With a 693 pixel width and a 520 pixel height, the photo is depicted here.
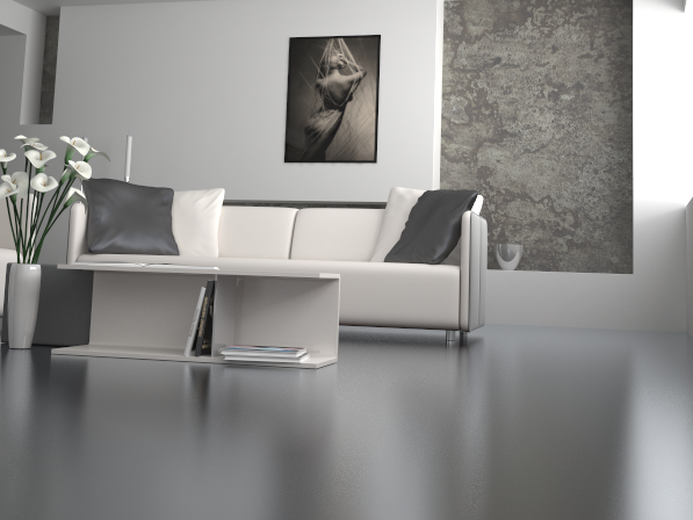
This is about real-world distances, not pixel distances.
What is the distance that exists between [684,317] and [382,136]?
2530 mm

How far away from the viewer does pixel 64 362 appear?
3363 mm

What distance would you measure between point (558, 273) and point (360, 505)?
242 inches

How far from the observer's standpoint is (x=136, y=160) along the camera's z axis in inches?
327

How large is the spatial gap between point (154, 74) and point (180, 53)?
0.28 metres

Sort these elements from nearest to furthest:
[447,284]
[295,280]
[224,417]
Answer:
1. [224,417]
2. [295,280]
3. [447,284]

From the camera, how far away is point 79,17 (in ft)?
27.8

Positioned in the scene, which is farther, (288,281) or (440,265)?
(440,265)

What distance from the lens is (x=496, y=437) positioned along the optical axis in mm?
2104

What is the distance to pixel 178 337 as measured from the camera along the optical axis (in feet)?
12.7

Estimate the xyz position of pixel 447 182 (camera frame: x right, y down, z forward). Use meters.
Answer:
(0.78, -0.60, 7.90)

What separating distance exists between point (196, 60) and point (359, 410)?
20.3 ft

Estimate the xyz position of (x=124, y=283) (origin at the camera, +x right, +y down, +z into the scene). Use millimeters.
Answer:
(-843, 88, 3922)

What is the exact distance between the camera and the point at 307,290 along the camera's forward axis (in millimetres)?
3758

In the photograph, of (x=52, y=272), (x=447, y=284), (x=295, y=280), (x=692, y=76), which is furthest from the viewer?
(x=692, y=76)

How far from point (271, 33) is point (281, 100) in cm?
56

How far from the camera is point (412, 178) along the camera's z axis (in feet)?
25.2

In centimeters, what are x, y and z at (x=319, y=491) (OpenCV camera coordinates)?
(-4, 33, 153)

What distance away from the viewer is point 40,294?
13.3ft

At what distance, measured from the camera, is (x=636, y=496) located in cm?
157

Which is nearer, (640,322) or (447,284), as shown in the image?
(447,284)

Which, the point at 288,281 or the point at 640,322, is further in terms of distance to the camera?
the point at 640,322

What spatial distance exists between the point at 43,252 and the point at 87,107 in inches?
49.4
